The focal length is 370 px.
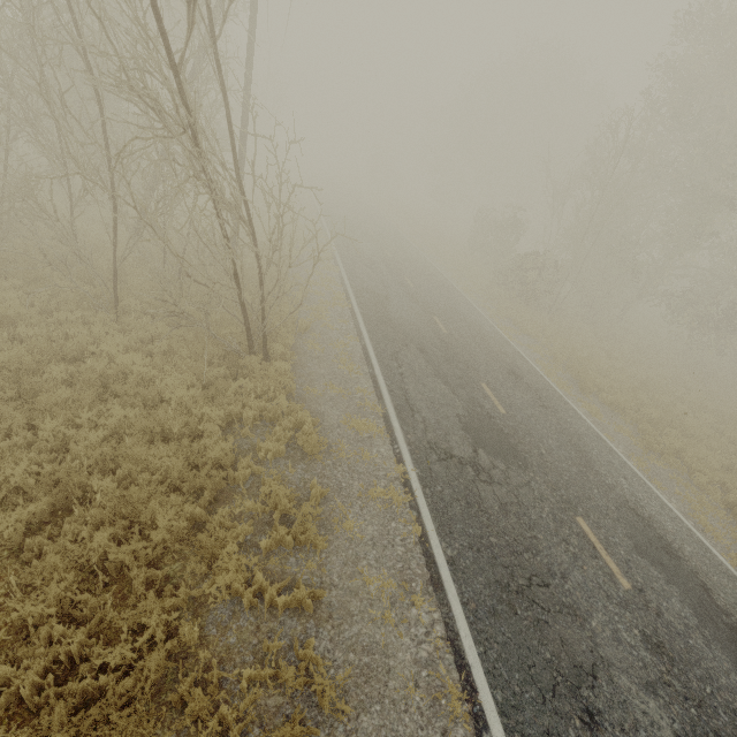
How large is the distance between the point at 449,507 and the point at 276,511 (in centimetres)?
342

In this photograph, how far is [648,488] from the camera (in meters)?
9.98

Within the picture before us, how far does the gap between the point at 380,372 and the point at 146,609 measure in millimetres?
7800

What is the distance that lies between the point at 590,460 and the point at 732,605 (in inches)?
149

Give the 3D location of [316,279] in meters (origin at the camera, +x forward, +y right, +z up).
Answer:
(16.77, -2.38, 4.06)

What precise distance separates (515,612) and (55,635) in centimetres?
629

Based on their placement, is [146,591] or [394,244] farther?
[394,244]

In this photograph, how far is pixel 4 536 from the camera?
15.2 ft

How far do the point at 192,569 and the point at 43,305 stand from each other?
827 cm

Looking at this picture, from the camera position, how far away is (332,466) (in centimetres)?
769

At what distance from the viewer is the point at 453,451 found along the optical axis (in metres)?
8.84

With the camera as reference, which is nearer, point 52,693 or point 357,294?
point 52,693

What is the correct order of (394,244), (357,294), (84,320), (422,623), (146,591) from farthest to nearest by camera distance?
1. (394,244)
2. (357,294)
3. (84,320)
4. (422,623)
5. (146,591)

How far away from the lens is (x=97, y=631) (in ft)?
15.1

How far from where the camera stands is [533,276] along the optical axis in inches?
852

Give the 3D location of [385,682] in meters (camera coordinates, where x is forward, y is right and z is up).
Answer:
(4.84, 0.22, -4.12)

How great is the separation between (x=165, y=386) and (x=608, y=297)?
24310mm

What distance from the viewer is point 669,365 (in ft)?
67.9

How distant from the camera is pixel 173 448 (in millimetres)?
6625

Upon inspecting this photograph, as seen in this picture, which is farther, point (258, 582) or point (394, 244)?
point (394, 244)

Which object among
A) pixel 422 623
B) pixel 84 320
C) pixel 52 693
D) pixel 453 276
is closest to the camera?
pixel 52 693
